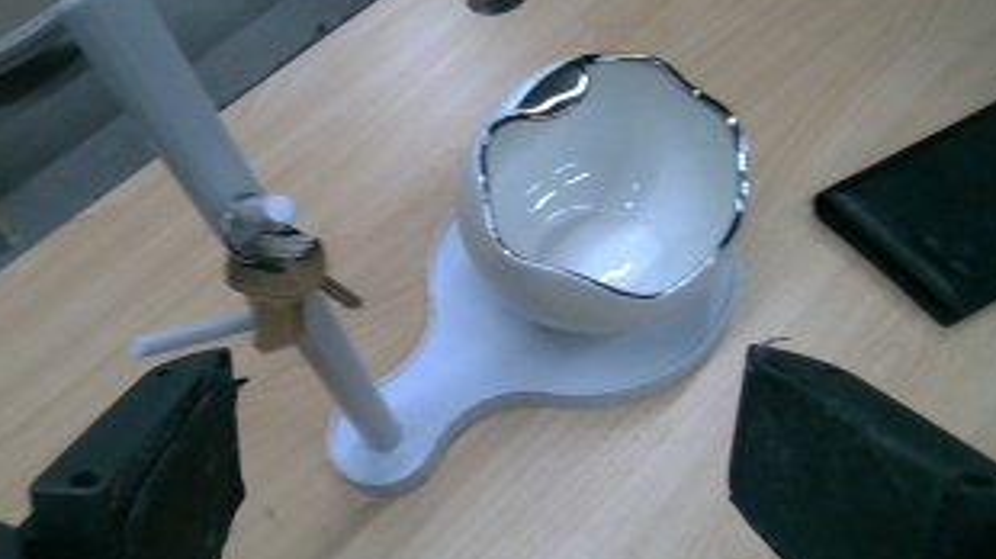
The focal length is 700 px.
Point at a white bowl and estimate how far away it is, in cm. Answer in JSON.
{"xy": [602, 200], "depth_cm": 39.5}
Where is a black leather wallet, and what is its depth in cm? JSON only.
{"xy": [965, 213], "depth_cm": 35.2}
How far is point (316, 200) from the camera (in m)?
0.474
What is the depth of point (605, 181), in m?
0.390
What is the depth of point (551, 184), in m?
0.379
